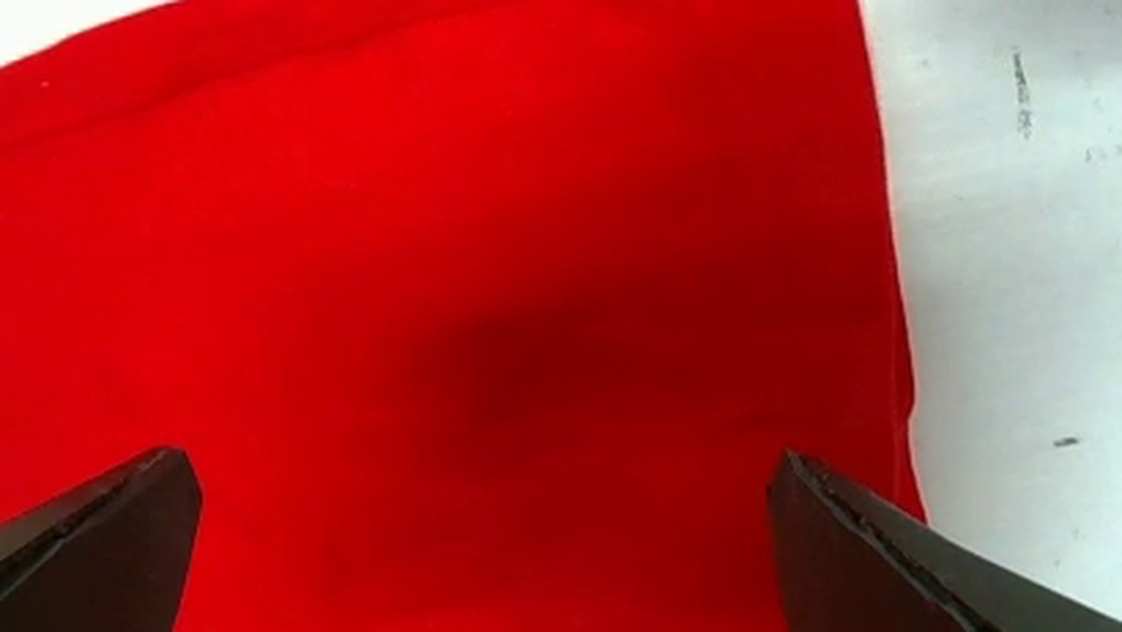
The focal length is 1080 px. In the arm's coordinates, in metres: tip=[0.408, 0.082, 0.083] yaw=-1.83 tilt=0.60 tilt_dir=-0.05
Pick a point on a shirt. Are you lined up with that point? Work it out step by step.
Shirt: pixel (335, 236)
Spot straight below the gripper: (545, 340)
Gap right in the image ≈ -0.042 m
Gap up in the image ≈ 0.020 m
Image right, in the arm's axes = (cos(yaw), sin(yaw)) = (cos(-1.83), sin(-1.83)) = (-0.256, -0.967)
Image up, in the arm's axes = (-sin(yaw), cos(yaw)) = (0.967, -0.256)
Move = gap right × image right + gap up × image up = -0.042 × (-0.256, -0.967) + 0.020 × (0.967, -0.256) = (0.030, 0.035) m
New position = tip + move = (0.408, 0.082) + (0.030, 0.035) = (0.438, 0.117) m
Length of the move = √(0.030² + 0.035²) = 0.046 m
Lined up (within 0.02 m)? 0.046 ≥ 0.02, so no
